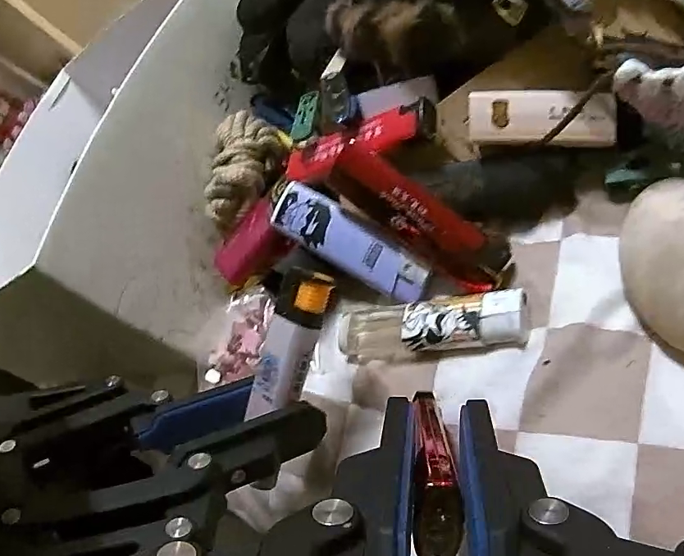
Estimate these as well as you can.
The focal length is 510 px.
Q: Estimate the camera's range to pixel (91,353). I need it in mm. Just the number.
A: 278
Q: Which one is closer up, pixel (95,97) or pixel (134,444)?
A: pixel (134,444)
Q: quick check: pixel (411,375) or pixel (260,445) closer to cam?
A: pixel (260,445)
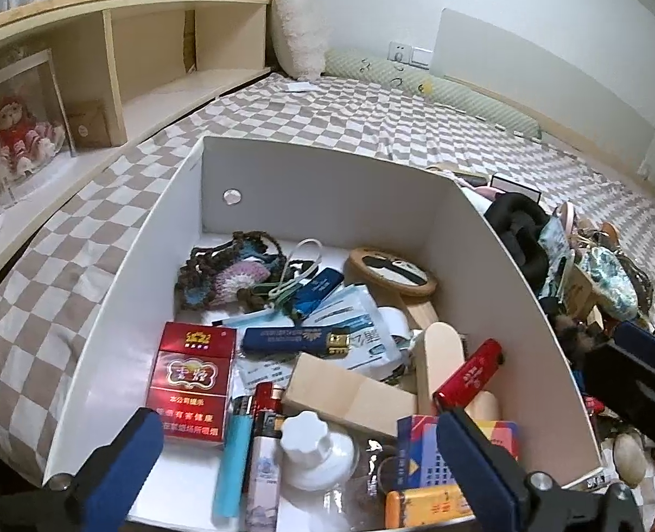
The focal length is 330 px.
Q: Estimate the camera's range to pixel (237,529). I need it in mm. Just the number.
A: 151
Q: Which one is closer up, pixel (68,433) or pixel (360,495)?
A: pixel (68,433)
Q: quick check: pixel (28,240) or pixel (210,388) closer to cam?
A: pixel (210,388)
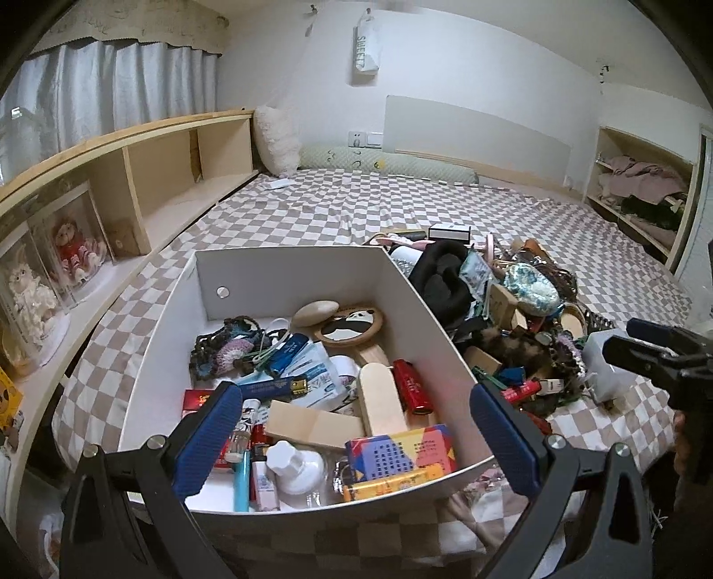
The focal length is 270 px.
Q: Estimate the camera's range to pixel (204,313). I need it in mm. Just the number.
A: 354
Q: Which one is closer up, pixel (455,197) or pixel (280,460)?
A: pixel (280,460)
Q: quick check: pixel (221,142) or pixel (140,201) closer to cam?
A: pixel (140,201)
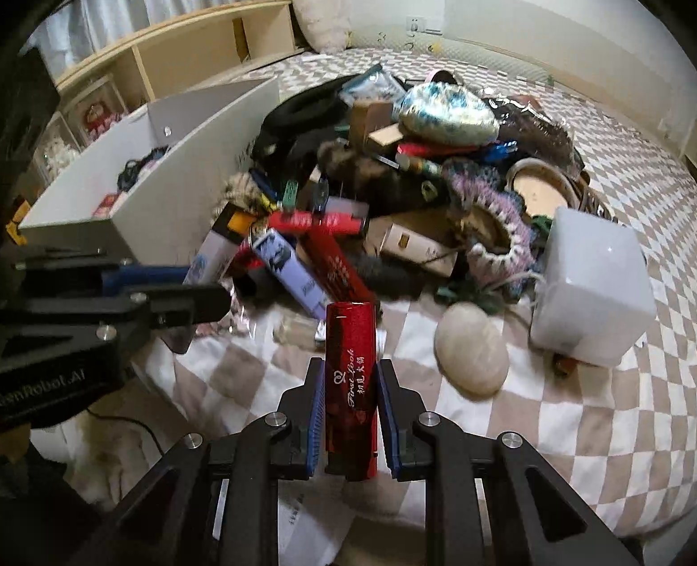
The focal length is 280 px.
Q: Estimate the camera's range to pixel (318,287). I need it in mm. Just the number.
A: 197
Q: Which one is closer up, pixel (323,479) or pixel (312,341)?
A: pixel (323,479)
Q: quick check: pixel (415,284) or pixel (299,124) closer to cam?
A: pixel (415,284)
